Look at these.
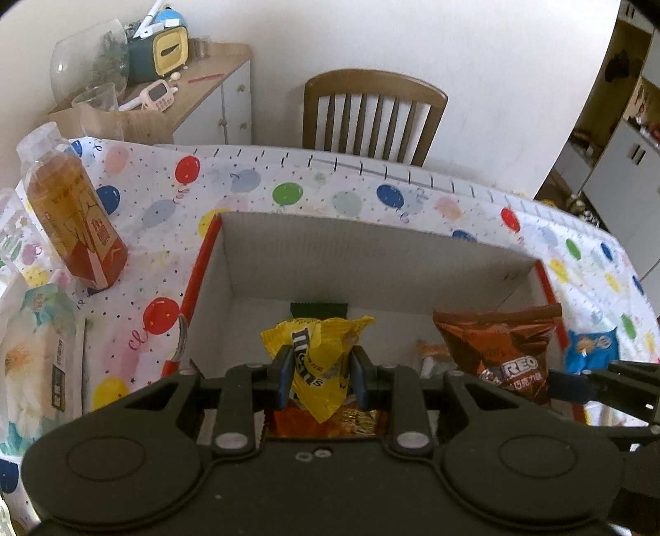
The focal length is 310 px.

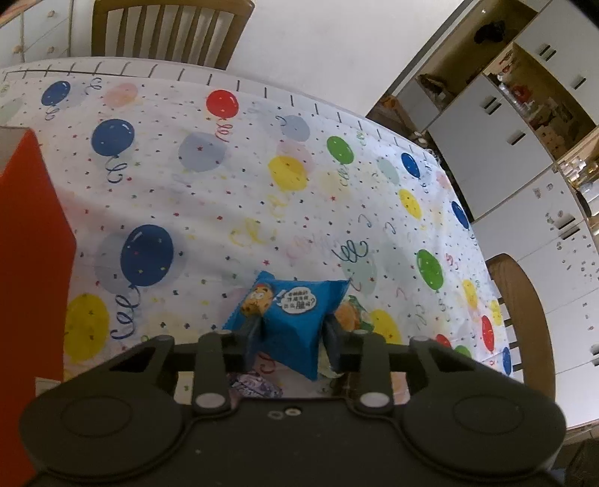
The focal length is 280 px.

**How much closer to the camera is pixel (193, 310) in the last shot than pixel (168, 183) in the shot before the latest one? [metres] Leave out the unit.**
0.198

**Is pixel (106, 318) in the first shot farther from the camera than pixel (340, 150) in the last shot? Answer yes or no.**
No

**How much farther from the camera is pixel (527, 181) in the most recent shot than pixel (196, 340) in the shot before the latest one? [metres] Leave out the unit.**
1.134

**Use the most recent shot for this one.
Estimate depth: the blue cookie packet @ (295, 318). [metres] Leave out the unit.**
0.138

